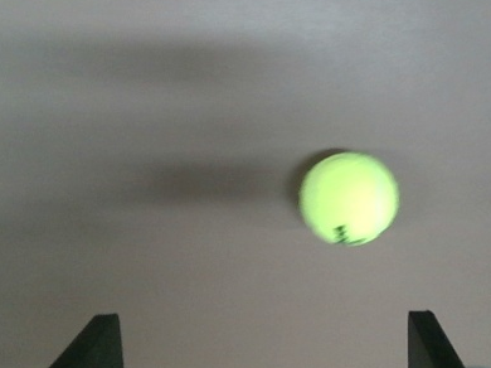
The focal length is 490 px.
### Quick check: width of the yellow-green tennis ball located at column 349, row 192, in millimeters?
About 70mm across.

